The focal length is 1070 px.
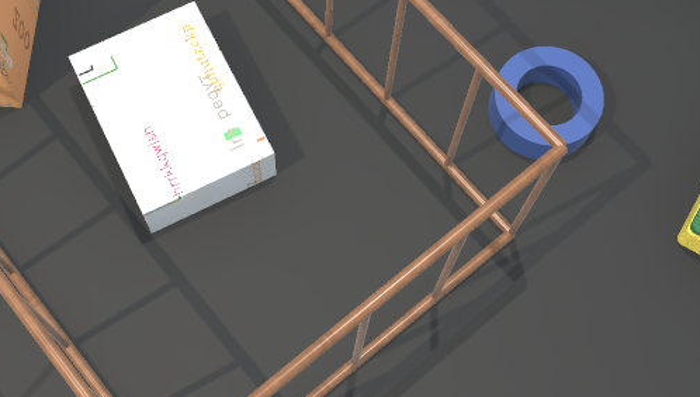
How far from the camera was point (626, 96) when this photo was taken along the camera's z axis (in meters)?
0.55

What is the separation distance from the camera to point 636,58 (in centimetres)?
55.7

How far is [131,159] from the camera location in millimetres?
496

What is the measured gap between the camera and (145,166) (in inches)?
19.49

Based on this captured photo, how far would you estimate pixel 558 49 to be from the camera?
536 millimetres

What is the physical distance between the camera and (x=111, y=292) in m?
0.51
